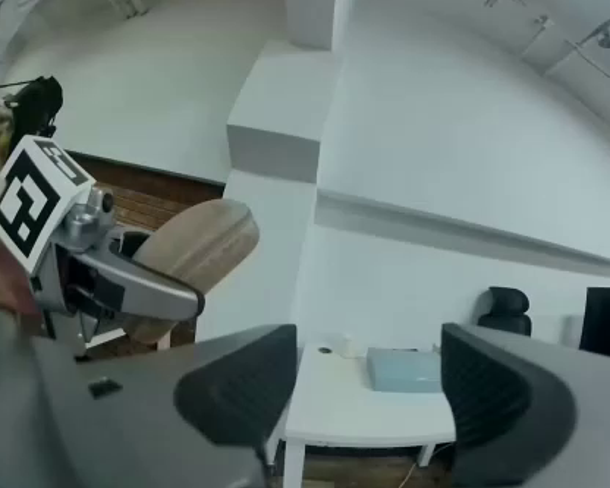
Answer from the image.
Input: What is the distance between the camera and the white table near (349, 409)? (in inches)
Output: 22.6 inches
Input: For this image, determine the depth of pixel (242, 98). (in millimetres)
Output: 855 millimetres
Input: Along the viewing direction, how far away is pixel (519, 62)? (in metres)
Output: 0.908 metres
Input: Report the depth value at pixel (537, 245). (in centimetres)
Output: 102.0 centimetres
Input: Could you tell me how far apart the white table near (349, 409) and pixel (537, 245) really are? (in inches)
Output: 63.7 inches
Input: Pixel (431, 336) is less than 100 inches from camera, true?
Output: yes
